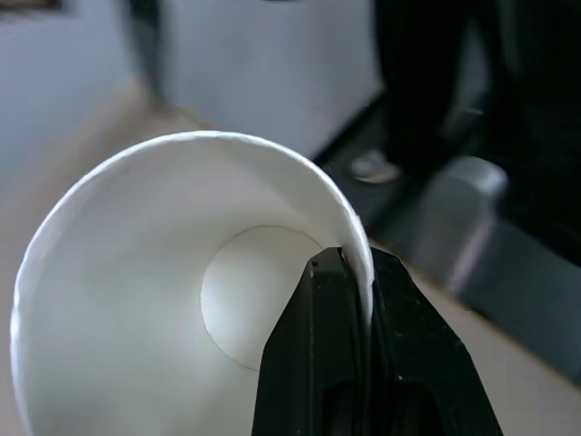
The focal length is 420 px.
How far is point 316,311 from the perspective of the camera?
0.066 meters

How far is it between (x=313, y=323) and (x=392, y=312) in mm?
13

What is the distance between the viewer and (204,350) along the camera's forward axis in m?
0.136

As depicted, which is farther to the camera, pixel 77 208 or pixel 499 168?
pixel 499 168

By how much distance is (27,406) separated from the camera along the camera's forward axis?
0.246ft

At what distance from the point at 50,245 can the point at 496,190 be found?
1.535ft

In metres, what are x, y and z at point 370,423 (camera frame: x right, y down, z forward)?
(0.012, 0.031, 0.062)

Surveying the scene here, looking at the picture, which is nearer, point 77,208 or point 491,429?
point 491,429

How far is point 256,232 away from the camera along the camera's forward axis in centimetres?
13.9

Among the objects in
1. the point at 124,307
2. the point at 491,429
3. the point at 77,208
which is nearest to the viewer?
the point at 491,429

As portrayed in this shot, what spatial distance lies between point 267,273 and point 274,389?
0.262 feet

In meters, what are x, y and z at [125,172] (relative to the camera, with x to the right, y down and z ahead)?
(-0.031, -0.009, 0.079)

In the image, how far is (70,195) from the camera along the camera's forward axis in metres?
0.076

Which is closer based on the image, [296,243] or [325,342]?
[325,342]

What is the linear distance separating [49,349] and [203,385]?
0.055 meters

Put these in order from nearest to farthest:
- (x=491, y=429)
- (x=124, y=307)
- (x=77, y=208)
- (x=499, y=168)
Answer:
(x=491, y=429)
(x=77, y=208)
(x=124, y=307)
(x=499, y=168)

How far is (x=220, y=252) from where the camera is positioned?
0.141 metres

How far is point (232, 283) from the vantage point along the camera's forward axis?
0.141m

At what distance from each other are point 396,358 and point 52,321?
0.219 feet

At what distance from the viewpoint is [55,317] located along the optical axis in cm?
8.4

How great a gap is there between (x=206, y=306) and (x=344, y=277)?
8.1cm

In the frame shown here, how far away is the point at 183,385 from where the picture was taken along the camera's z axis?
122 millimetres

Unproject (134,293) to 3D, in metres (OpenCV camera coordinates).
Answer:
(-0.043, 0.021, 0.115)
